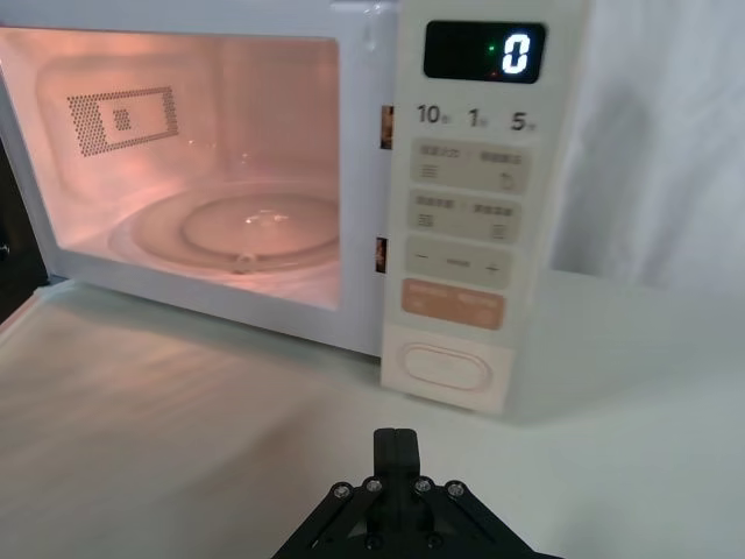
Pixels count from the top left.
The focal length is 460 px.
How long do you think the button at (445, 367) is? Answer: I make the button at (445, 367) about 0.055 meters.
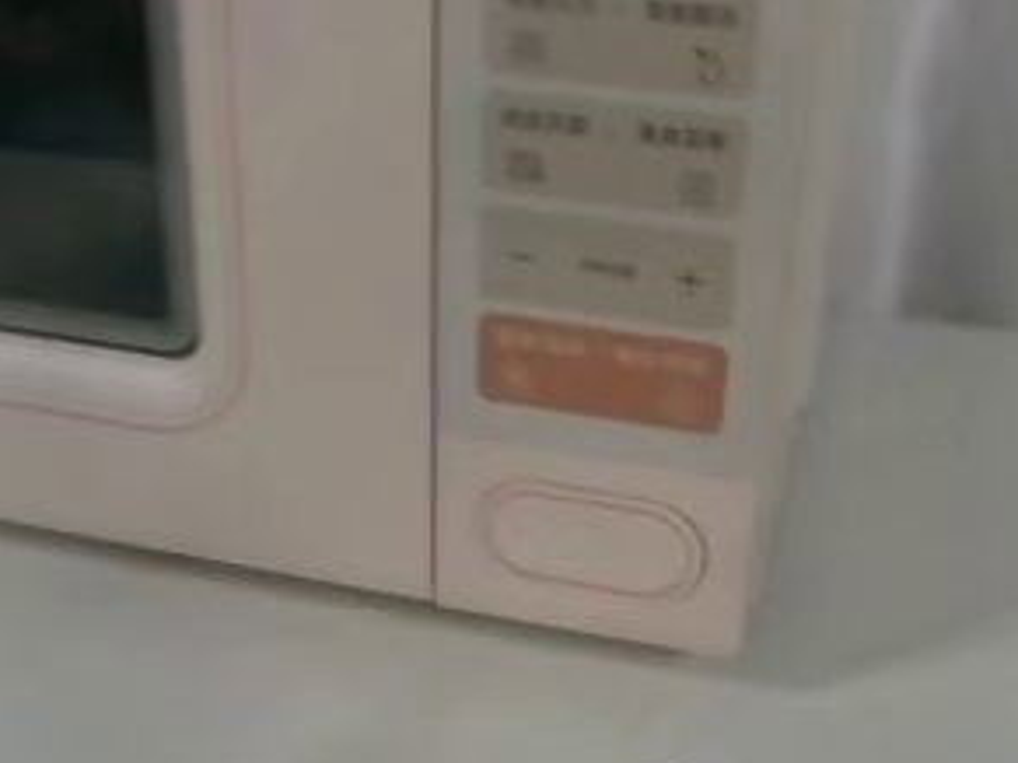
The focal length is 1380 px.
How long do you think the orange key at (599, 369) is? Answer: I make the orange key at (599, 369) about 0.058 meters.
